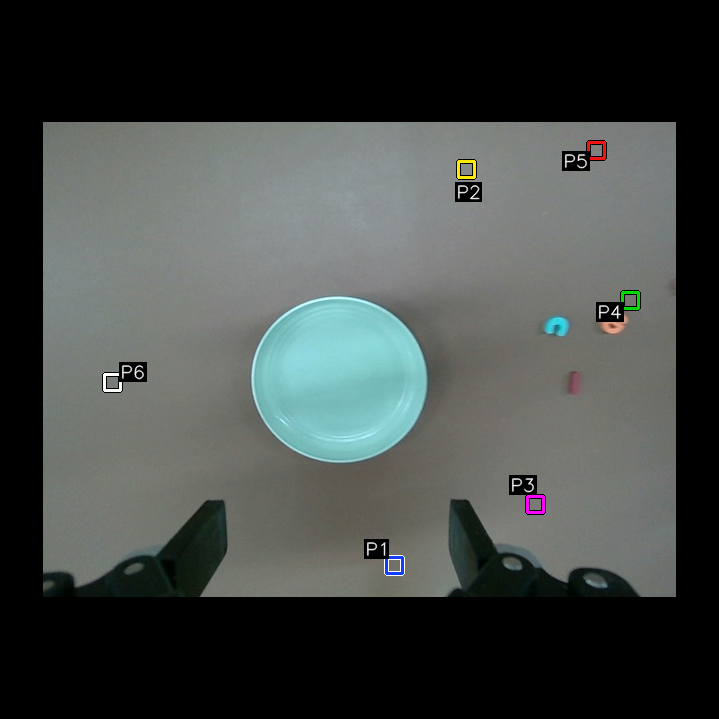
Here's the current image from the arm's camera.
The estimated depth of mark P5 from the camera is 39.6 cm.
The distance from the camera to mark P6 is 45.0 cm.
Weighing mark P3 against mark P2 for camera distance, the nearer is mark P2.
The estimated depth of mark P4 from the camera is 44.0 cm.
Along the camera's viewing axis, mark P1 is 53.3 cm out.
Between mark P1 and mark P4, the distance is 45.4 cm.
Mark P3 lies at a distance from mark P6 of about 55.7 cm.
